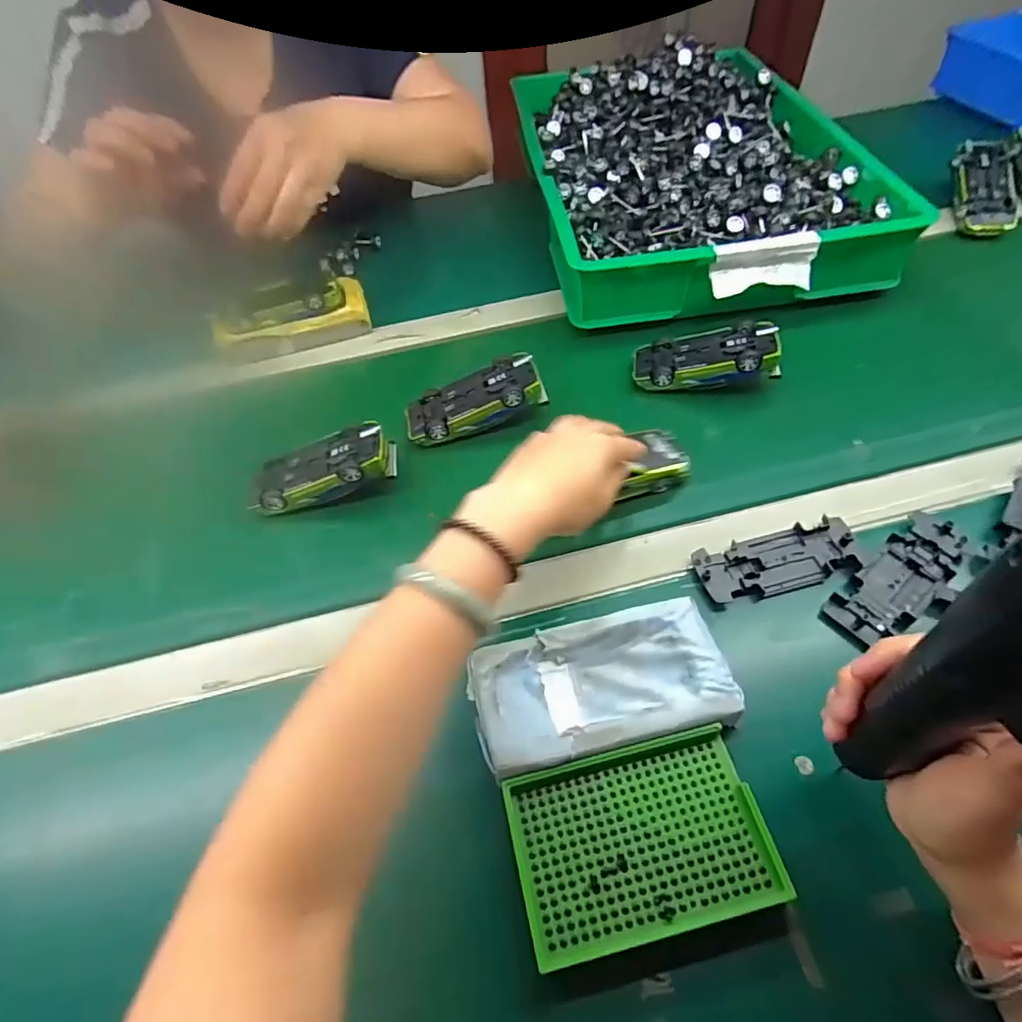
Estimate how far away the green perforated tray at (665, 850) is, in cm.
31.4
